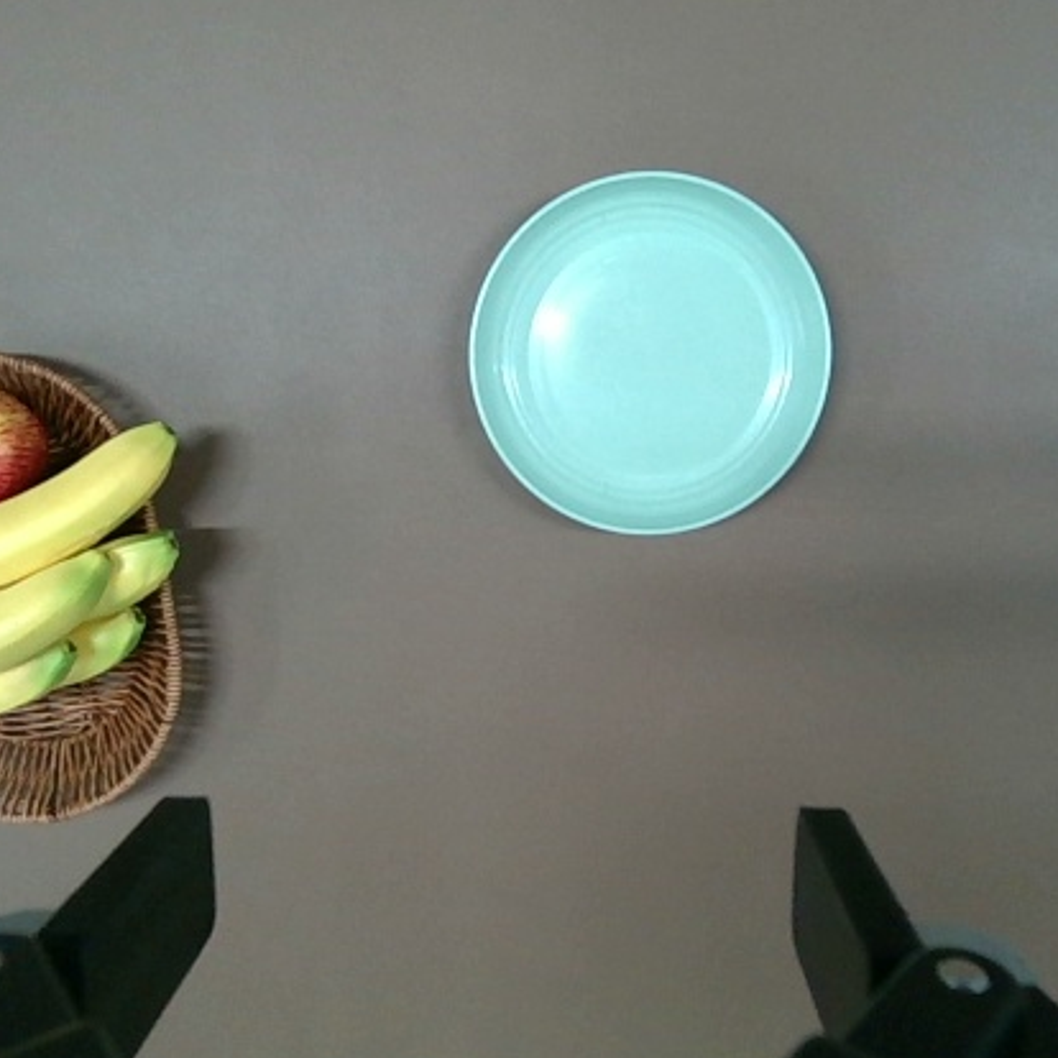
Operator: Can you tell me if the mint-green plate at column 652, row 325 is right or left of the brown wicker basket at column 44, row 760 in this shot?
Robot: right
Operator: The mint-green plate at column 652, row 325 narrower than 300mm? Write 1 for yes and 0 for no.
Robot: 1
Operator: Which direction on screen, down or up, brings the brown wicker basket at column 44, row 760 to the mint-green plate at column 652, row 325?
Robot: up
